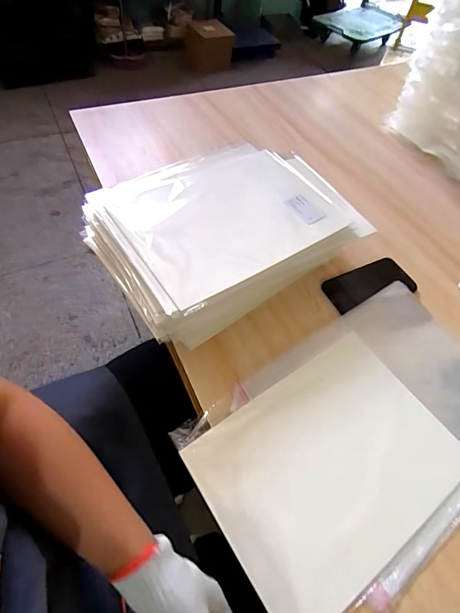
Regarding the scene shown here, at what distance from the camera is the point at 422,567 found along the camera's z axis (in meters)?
0.421

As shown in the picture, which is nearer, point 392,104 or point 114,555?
point 114,555

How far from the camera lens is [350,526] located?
434mm

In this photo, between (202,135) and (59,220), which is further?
(59,220)

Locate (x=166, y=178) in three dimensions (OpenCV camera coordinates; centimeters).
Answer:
(-9.7, -19.9, 55.1)

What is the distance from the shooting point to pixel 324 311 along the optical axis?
57.0 centimetres

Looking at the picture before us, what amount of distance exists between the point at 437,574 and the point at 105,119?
93.3 centimetres

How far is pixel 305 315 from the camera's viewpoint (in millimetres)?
564

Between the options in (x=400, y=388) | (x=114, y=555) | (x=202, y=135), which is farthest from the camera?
(x=202, y=135)

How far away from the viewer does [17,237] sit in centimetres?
156.6

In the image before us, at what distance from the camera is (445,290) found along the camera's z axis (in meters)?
0.613

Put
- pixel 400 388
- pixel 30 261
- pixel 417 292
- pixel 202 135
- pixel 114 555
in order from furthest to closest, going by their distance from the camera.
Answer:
pixel 30 261 > pixel 202 135 > pixel 417 292 > pixel 400 388 > pixel 114 555

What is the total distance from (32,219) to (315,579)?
167.2 centimetres

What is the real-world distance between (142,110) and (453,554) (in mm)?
914

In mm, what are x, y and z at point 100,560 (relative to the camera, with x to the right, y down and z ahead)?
(-116, 219, 356)

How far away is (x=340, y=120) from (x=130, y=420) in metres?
0.751

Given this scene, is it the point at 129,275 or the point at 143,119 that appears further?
the point at 143,119

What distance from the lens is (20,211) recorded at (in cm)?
163.0

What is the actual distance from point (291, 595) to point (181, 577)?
0.374 feet

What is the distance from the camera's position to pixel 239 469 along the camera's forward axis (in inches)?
17.83

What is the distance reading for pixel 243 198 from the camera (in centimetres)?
53.5

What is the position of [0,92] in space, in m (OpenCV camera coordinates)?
(-1.276, -1.203, 1.957)

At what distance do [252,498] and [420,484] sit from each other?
0.194m
